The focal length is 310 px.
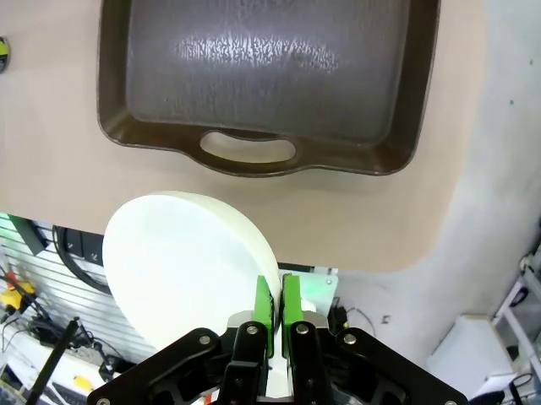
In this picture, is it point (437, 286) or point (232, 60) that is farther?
point (437, 286)

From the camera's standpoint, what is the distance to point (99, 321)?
654 millimetres

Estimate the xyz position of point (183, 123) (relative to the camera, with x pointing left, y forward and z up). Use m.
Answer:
(0.086, 0.273, 0.081)

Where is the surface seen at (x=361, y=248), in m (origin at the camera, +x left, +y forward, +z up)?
(-0.094, 0.321, -0.042)

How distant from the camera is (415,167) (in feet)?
0.904

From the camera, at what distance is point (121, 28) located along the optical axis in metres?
0.224

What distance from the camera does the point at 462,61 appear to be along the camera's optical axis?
0.223 metres

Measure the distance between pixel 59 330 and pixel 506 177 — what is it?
71.67 inches

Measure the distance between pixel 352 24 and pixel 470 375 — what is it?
6.052 ft

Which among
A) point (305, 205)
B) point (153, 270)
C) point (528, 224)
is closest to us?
point (153, 270)

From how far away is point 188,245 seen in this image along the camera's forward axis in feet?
0.577

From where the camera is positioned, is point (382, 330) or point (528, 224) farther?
point (382, 330)

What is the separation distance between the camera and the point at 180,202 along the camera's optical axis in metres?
0.154

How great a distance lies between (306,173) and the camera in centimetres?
28.8

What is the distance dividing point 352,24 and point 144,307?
0.273 meters

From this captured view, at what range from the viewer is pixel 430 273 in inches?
55.77

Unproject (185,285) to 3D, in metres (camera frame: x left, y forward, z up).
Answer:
(0.057, 0.188, -0.049)

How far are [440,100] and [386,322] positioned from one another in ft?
5.297

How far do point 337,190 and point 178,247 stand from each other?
0.172m

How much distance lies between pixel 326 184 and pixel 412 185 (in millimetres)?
87

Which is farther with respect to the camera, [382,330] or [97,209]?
[382,330]

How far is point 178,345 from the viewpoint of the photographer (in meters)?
0.096

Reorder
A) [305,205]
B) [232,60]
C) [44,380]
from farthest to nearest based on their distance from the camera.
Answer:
[44,380]
[305,205]
[232,60]
